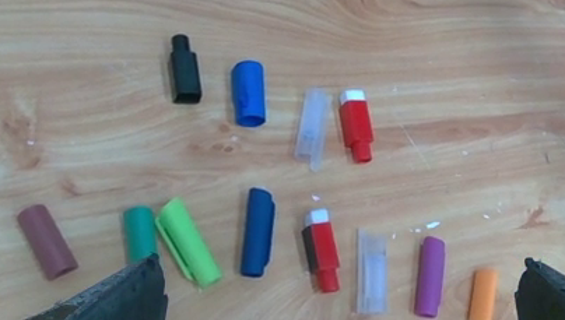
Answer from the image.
point 480,295-to-point 558,13 depth gap: 11.7 centimeters.
camera range to point 485,37: 39.8 centimeters.
measured depth of point 204,56: 32.4 centimeters.
camera-to-point 93,299 distance: 11.5 centimeters.
